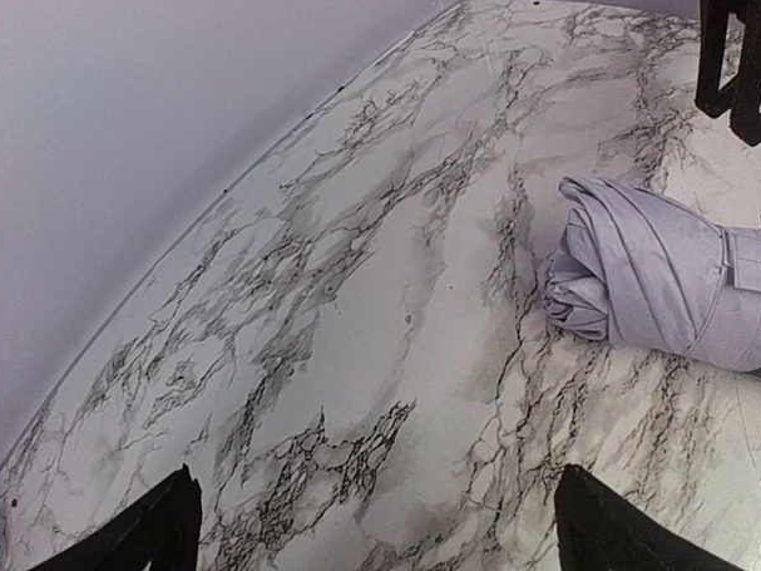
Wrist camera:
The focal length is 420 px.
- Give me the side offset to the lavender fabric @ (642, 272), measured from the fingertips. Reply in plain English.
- Estimate: 4.6 inches right.
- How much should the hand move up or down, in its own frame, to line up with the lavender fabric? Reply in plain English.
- Around 0.9 inches up, I think.
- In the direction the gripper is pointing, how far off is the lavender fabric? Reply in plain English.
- About 3.3 inches.
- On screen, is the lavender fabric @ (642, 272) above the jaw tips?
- Yes.
